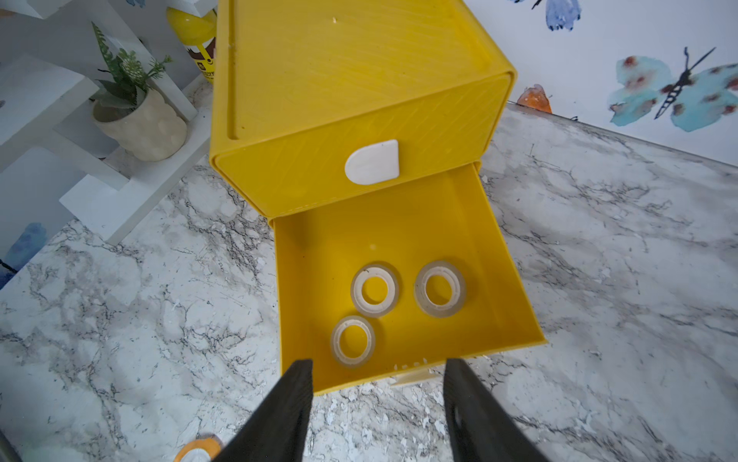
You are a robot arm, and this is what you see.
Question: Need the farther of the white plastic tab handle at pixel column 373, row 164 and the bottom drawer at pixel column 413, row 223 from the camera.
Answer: That would be the bottom drawer.

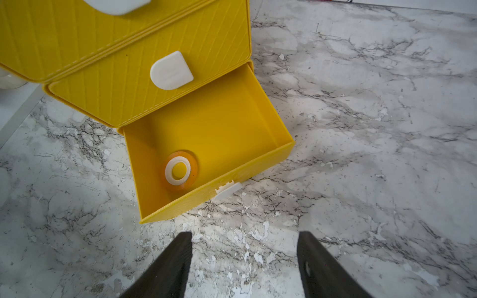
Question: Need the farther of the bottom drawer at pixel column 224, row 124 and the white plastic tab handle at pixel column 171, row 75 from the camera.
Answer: That would be the bottom drawer.

